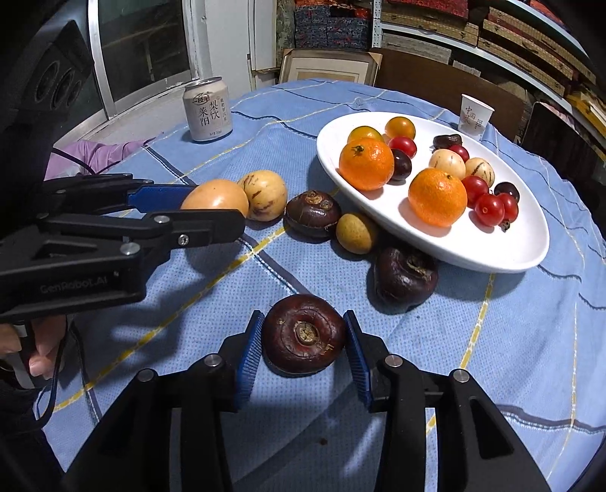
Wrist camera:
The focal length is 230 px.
Operator: Give the 3D distance separating the spot at pixel (380,125) and the spot at pixel (411,314). Answer in a sentence.
Robot: The estimated distance from the spot at pixel (411,314) to the spot at pixel (380,125) is 9.5 inches.
Operator: Depth estimate for the spot at pixel (411,314), please. Answer in a sentence.
Robot: The distance from the camera to the spot at pixel (411,314) is 5.2 inches.
Operator: The spot at pixel (190,369) or the spot at pixel (299,333), farther from camera? Answer in a sentence.
Robot: Given the spot at pixel (190,369) and the spot at pixel (299,333), the farther one from the lens is the spot at pixel (299,333).
Operator: Which lies at the greater depth: the spot at pixel (481,200) or the spot at pixel (226,344)? Answer in a sentence.
Robot: Depth comparison of the spot at pixel (481,200) and the spot at pixel (226,344): the farther is the spot at pixel (481,200).
